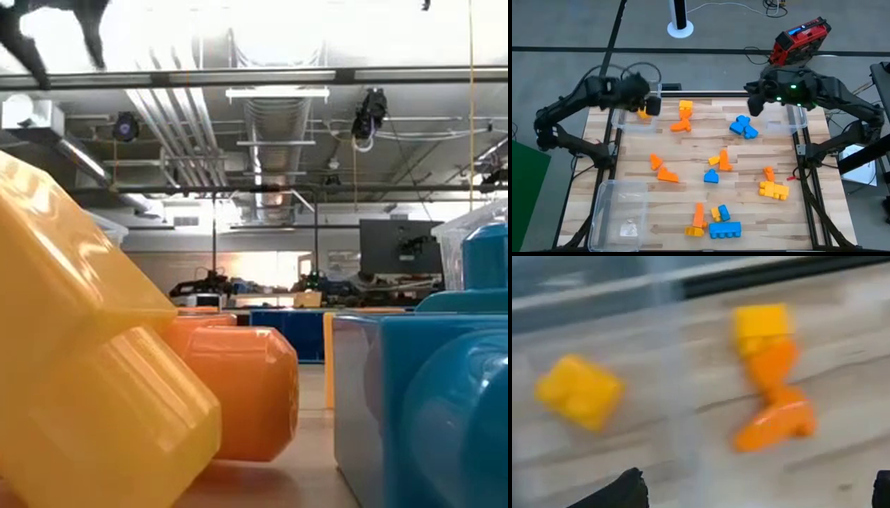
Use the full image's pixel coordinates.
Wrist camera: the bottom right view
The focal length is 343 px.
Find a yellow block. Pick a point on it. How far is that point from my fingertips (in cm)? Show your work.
Where the fingertips would meet: pixel (763, 485), depth: about 11.0 cm
Yellow block: pixel (580, 391), depth: about 34.2 cm
Forward = object depth - fingertip depth = 34.2 - 11.0 = 23.2 cm
Right of the fingertips: about -16.2 cm
Down from the fingertips: about -5.4 cm
Straight-line distance = sqrt(forward^2 + right^2 + down^2) = sqrt(23.2^2 + (-16.2)^2 + (-5.4)^2) = 28.8 cm
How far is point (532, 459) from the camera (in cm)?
37.0
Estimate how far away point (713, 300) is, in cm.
43.1
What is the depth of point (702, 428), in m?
0.404
